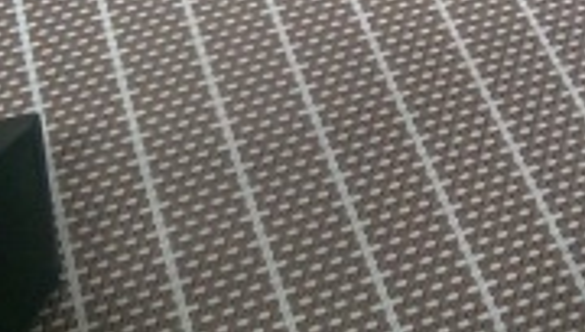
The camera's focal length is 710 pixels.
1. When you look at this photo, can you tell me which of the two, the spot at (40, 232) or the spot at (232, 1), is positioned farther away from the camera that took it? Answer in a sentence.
Looking at the spot at (40, 232) and the spot at (232, 1), the one further back is the spot at (232, 1).
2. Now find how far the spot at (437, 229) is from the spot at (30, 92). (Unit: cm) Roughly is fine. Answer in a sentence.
As the crow flies, the spot at (30, 92) to the spot at (437, 229) is 6 centimetres.
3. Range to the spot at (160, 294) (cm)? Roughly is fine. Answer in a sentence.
Seen from the camera, the spot at (160, 294) lies at a depth of 9 centimetres.
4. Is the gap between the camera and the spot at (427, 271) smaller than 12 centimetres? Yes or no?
Yes.
